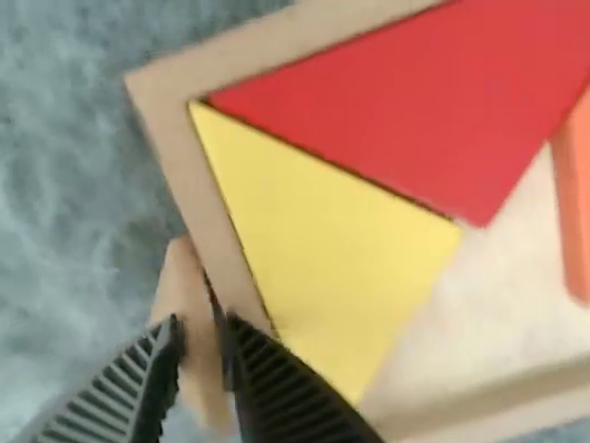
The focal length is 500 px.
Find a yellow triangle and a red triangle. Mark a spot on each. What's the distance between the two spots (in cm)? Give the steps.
Yellow triangle: at (344, 256), depth ≈ 10.5 cm
Red triangle: at (436, 105), depth ≈ 9.3 cm
Offset across the image ≈ 3.1 cm
Depth offset = 10.5 - 9.3 = 1.2 cm
Distance = √(offset across the image² + depth offset²) = √(3.1² + 1.2²) = 3.3 cm
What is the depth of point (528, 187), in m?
0.107
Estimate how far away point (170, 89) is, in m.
0.094
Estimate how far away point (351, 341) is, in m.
0.114
